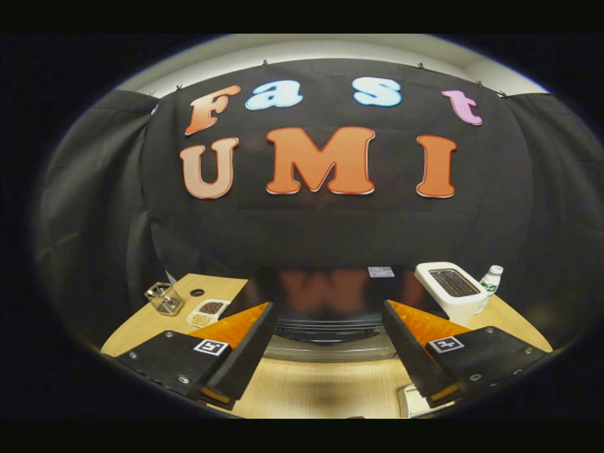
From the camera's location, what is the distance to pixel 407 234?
2.048 ft

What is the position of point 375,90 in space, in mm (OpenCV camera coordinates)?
(298, -563, 529)

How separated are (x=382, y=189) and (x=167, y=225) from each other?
3.872 feet

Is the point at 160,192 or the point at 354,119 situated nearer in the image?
the point at 354,119

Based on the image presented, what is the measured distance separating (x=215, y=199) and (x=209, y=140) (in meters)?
0.314

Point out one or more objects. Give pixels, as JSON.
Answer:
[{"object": "wooden table", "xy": [324, 387]}, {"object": "toaster oven", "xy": [329, 314]}, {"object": "wire basket", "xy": [163, 298]}]

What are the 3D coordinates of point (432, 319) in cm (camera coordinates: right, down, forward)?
(9.0, 6.4, 8.7)

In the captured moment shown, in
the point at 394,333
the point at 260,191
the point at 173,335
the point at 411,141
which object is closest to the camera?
the point at 173,335

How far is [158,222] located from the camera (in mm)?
882

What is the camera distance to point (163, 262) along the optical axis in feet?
3.072

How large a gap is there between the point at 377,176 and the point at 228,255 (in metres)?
0.772

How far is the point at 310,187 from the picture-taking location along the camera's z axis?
0.705 meters

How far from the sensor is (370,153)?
1.980ft

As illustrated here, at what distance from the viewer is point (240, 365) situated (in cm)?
6.8

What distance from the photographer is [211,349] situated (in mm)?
64

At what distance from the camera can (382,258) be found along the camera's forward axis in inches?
26.33

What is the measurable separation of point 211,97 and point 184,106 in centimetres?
23.3

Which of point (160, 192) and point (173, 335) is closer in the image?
point (173, 335)
